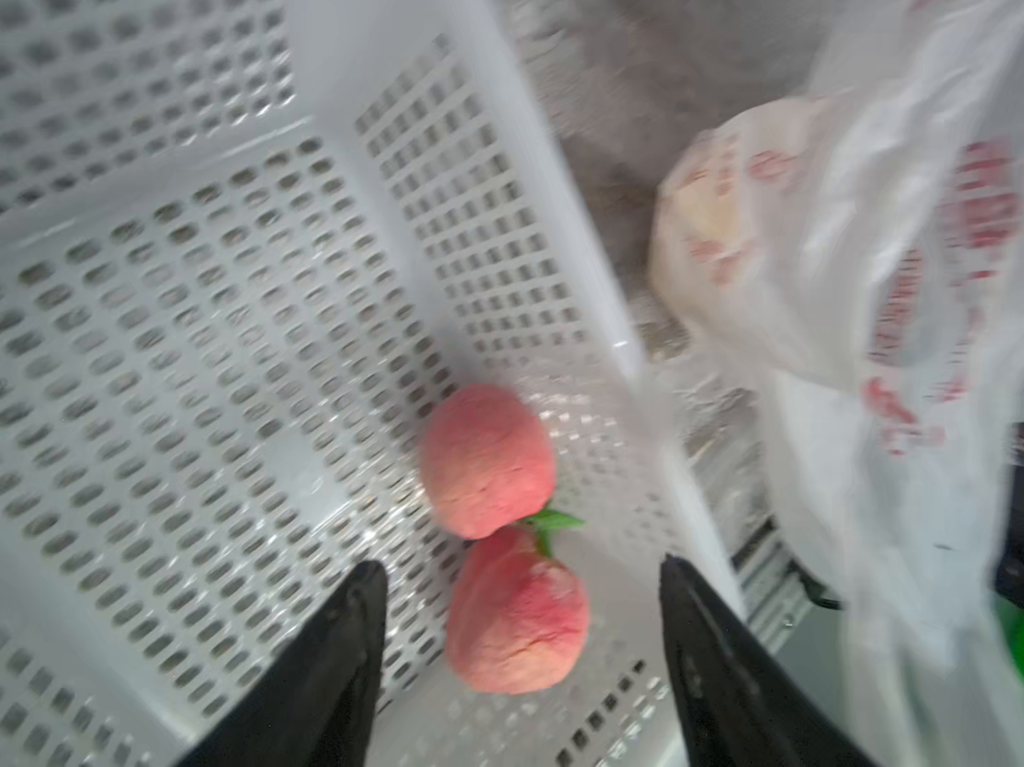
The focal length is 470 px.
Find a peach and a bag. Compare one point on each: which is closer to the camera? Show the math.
Peach: pixel (520, 603), depth: about 22.9 cm
Bag: pixel (883, 224), depth: about 15.8 cm
Depths: 15.8 < 22.9
Answer: bag
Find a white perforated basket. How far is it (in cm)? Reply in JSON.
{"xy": [224, 221], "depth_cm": 21.1}
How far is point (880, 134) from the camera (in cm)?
16.7
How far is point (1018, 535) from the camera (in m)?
0.34
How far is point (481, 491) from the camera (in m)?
0.21
